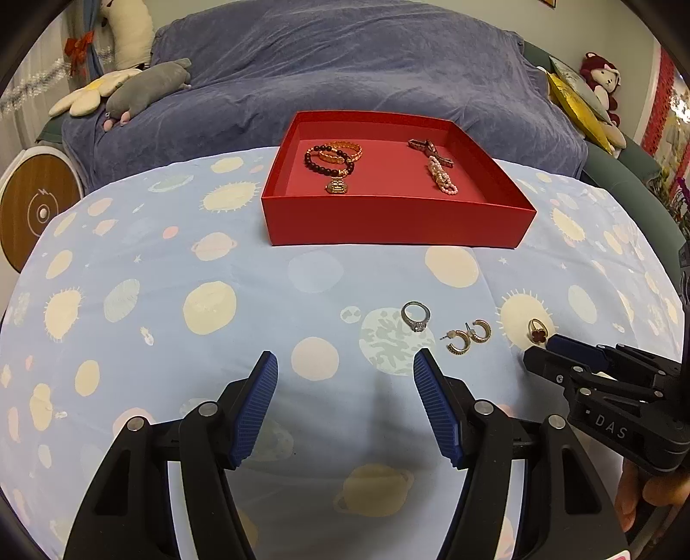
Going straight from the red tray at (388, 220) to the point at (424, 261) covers 4.6 cm.
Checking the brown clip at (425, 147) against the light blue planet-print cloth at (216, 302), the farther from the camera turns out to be the brown clip.
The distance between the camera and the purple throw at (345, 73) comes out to 74.9 cm.
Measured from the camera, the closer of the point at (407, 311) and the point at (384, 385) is the point at (384, 385).
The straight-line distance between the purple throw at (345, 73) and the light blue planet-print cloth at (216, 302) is 98.9 cm.
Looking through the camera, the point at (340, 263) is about 21.1 cm away.
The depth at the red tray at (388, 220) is 20.4 cm.
